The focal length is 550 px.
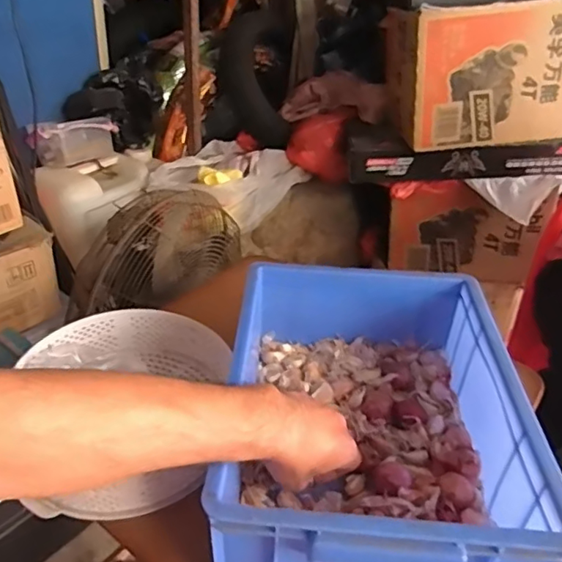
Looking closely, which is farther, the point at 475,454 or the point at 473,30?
the point at 473,30

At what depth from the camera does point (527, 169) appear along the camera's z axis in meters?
1.229

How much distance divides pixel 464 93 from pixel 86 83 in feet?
2.875

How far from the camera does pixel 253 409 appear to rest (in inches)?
16.26

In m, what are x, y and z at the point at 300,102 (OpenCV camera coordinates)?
(0.052, -0.504, 1.544)

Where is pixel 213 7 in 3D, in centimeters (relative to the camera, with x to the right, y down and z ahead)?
(-22.9, -91.0, 181.1)

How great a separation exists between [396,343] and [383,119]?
82.7 cm

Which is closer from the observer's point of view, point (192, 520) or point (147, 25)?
point (192, 520)

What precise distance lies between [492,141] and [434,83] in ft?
0.649

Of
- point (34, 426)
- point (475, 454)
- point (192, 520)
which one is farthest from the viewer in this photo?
point (475, 454)

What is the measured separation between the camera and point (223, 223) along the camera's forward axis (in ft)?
4.263

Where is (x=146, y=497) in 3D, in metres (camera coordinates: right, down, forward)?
(-0.128, 0.204, 0.516)

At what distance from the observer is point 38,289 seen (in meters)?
1.035

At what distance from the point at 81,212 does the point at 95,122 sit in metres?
0.226

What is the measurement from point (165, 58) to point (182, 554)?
4.524ft

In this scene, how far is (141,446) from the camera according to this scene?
0.346 metres

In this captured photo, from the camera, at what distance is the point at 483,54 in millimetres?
1088

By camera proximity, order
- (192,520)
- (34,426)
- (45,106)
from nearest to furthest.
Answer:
(34,426) < (192,520) < (45,106)

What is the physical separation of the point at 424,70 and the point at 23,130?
0.911m

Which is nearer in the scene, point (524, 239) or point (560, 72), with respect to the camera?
point (560, 72)

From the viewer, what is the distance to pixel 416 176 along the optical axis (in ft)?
4.087

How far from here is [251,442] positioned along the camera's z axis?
406 mm

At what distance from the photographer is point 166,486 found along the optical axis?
521 mm
